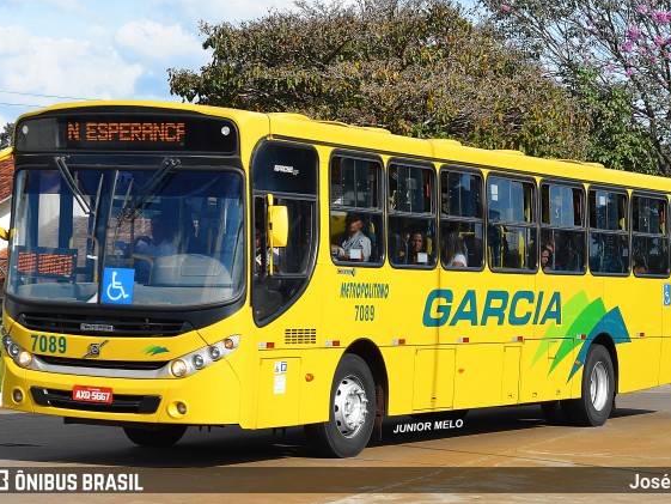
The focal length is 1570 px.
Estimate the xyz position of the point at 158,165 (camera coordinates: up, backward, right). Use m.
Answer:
(0.75, -13.68, -1.54)

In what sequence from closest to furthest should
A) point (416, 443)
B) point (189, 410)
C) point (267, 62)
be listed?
point (189, 410) < point (416, 443) < point (267, 62)

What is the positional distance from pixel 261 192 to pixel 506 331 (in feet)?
16.6

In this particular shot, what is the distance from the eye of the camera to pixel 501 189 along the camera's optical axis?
1793 cm

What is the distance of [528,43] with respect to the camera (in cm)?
4010

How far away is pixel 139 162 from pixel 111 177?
285mm

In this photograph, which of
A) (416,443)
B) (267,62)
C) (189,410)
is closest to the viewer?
(189,410)

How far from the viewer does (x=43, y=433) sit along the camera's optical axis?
689 inches

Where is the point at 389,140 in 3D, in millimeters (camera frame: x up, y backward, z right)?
(1128, -15911, 546)

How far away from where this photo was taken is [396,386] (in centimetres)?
1575

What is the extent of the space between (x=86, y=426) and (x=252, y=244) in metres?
5.94

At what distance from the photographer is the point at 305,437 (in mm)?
15745

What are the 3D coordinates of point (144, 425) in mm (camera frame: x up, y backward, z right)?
(-1489, -13479, -1643)

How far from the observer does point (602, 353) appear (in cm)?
2001

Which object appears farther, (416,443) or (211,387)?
(416,443)

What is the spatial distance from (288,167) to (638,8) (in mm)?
27227

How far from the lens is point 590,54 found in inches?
1577

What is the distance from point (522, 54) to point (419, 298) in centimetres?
1896

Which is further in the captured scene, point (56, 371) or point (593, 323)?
point (593, 323)

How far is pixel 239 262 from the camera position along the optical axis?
13.5m

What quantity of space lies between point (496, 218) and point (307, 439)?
4.10m

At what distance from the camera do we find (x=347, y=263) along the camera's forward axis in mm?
15062

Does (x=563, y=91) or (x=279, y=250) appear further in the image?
(x=563, y=91)
